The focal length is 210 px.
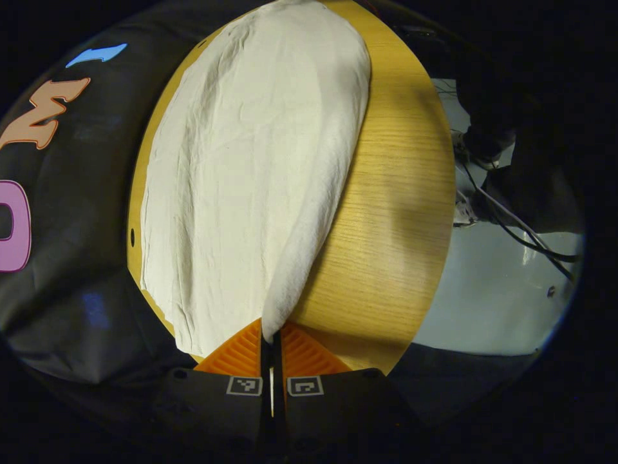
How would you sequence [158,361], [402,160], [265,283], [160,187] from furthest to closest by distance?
[158,361]
[160,187]
[265,283]
[402,160]

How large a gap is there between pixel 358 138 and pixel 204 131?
17.0cm

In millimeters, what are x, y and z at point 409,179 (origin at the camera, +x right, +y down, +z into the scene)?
(50, -29, 89)

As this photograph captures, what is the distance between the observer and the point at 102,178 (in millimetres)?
374

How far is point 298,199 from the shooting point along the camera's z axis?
0.119 m

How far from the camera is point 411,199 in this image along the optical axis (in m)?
0.090

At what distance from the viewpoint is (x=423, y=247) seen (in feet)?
0.287

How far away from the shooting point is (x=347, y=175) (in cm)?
10.4

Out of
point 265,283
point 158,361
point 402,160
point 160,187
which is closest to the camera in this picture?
point 402,160

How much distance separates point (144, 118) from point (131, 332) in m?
0.863

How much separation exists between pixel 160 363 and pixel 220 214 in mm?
717

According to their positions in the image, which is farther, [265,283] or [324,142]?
[265,283]

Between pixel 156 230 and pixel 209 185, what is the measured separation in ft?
0.670

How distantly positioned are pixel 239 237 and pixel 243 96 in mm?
153

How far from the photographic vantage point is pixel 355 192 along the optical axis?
0.104 meters

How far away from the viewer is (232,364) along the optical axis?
7.3cm

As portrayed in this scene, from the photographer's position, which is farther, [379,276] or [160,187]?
[160,187]

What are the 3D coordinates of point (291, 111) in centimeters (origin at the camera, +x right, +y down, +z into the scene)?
(-0.9, -9.5, 12.1)

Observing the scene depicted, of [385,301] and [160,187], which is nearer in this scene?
[385,301]

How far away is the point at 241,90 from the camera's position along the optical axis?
151 mm

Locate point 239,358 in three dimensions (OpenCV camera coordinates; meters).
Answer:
(-0.031, 0.071, 0.079)

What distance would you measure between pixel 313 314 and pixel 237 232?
86mm

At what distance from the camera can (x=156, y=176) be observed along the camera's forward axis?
28.7cm
